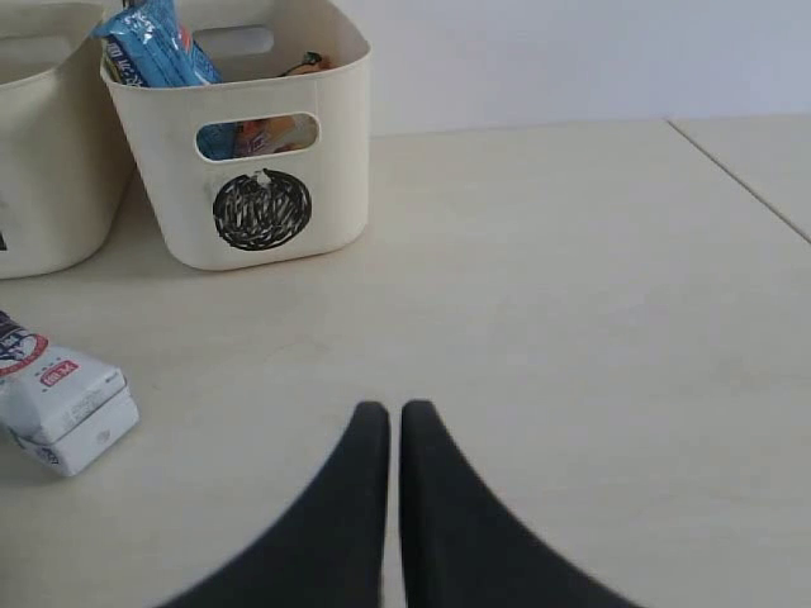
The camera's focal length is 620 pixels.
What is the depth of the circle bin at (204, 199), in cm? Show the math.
Real size ≈ 15.7 cm
Opposite edges: (127, 134), (368, 134)
Size in the image = 368 - 127 = 241 px
Depth = focal length * real size / size in the image = 620 * 15.7 / 241 = 40.4 cm
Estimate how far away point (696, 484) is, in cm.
31.4
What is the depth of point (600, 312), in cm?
42.2
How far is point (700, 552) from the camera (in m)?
0.286
